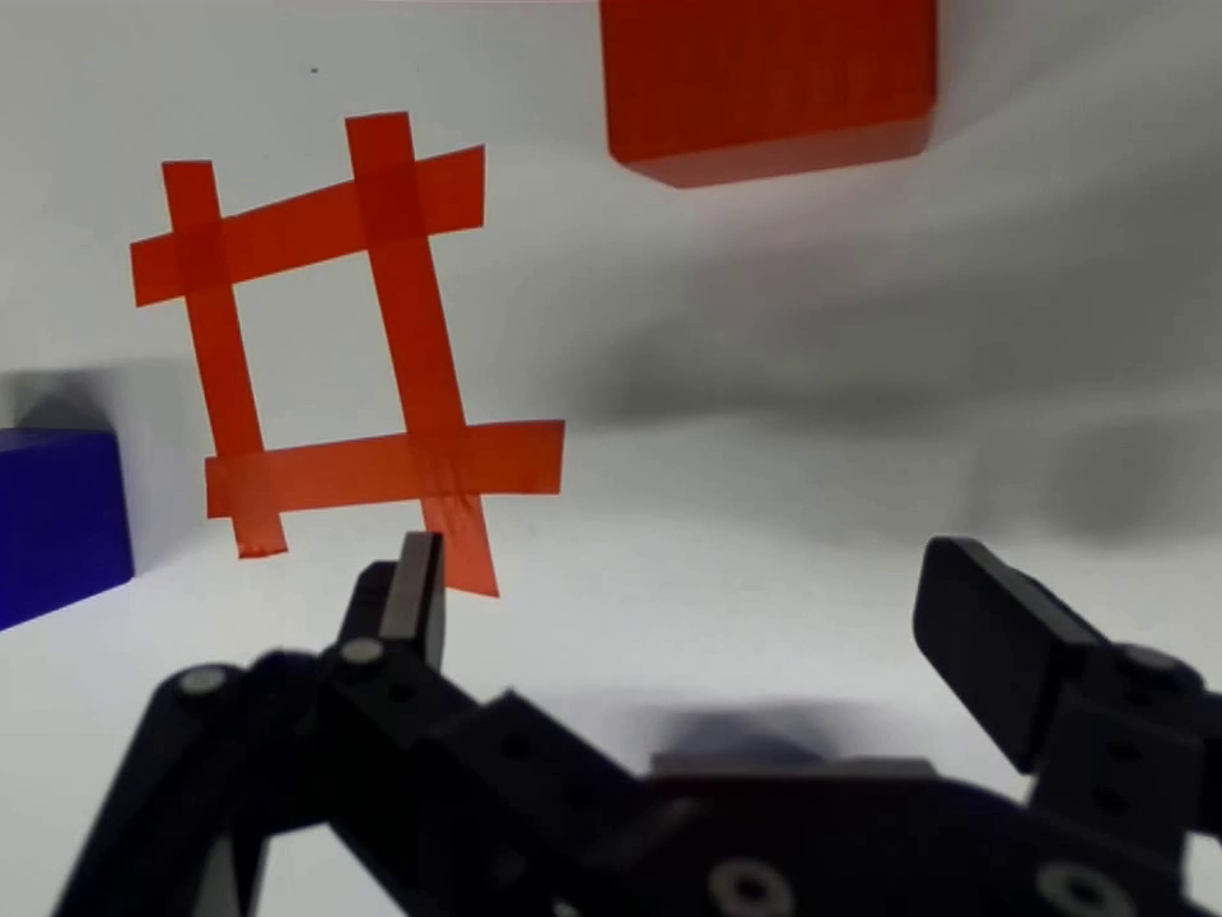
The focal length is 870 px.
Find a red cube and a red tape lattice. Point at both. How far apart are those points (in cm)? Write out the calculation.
Red cube: at (760, 87), depth ≈ 13.3 cm
Red tape lattice: at (444, 462), depth ≈ 22.8 cm
Offset across the image ≈ 8.0 cm
Depth offset = 22.8 - 13.3 = 9.5 cm
Straight-line distance = sqrt(offset across the image^2 + depth offset^2) = sqrt(8.0^2 + 9.5^2) = 12.4 cm
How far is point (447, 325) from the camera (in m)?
0.220
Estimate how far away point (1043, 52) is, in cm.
15.9
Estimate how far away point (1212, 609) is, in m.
0.164
